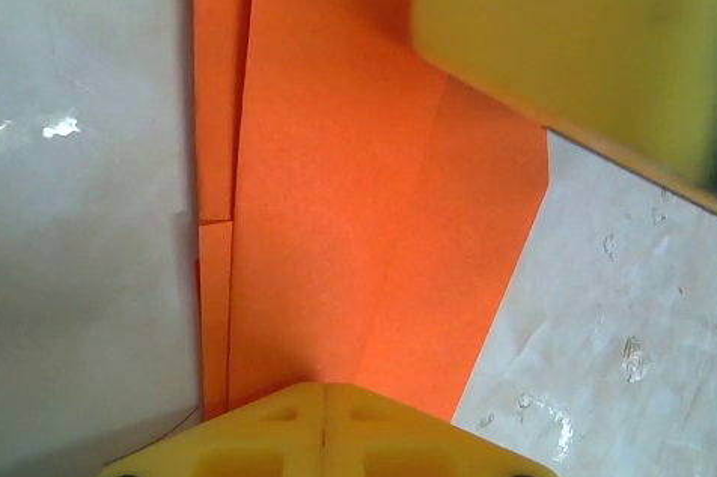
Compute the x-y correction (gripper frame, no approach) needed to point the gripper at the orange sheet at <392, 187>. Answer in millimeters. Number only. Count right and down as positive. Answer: [11, -30]
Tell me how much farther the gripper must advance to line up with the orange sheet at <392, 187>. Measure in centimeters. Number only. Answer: 2.1
